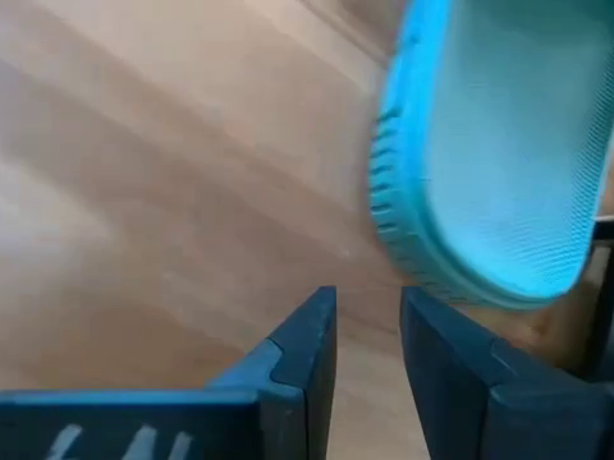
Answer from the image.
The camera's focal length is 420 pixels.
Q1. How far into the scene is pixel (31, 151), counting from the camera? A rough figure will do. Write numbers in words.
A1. four inches

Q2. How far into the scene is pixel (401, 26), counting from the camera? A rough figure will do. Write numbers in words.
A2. six inches

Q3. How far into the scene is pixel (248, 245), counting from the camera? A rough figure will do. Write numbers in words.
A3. five inches

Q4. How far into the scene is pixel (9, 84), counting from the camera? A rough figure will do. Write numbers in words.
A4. four inches

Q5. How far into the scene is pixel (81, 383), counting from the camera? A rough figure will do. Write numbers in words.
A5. four inches

